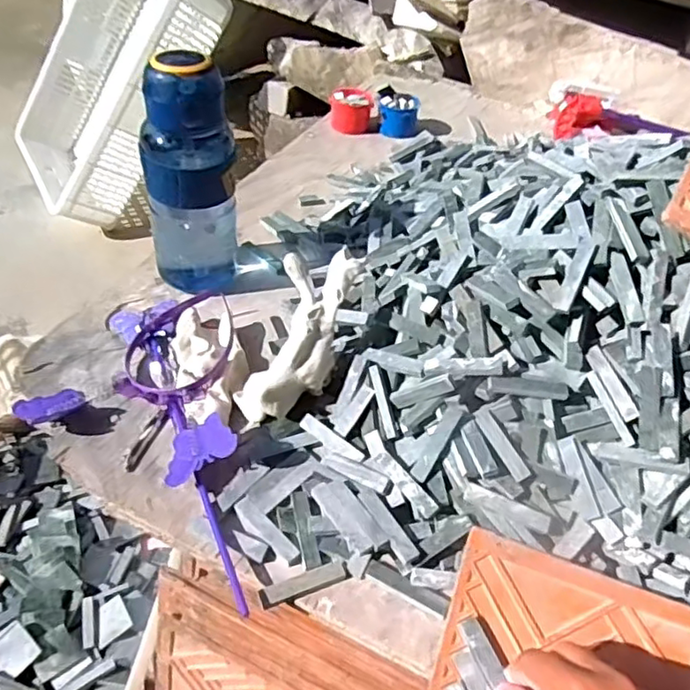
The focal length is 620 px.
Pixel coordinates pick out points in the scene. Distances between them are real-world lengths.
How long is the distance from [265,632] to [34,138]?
3.993 ft

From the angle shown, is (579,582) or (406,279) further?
(406,279)

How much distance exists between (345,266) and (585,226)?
198 mm

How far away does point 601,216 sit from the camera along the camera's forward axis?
496mm

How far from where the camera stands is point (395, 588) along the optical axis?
0.449m

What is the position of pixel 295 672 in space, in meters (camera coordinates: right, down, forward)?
(-0.046, 0.301, 0.572)

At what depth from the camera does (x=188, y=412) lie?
52.3 cm

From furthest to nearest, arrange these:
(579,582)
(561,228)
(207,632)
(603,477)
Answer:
1. (207,632)
2. (561,228)
3. (603,477)
4. (579,582)

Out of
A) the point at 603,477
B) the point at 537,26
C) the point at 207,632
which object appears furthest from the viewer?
the point at 537,26

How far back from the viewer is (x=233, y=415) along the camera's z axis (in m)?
0.533

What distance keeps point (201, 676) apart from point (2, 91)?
155.4 centimetres

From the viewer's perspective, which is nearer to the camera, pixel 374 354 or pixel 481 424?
pixel 481 424

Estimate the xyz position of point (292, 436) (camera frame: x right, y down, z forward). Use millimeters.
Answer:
(-44, 77, 524)

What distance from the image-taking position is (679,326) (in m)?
0.479

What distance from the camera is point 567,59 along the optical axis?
0.985 m

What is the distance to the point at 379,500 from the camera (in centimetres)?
47.2

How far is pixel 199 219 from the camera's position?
1.951 ft

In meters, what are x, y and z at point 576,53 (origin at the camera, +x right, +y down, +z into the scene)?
(0.363, -0.457, 0.976)

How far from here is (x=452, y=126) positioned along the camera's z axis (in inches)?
38.20

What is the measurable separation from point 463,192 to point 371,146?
31.6cm

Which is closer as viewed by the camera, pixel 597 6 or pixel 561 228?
pixel 561 228

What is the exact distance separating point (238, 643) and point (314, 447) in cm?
21.4

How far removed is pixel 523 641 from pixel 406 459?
0.148 m
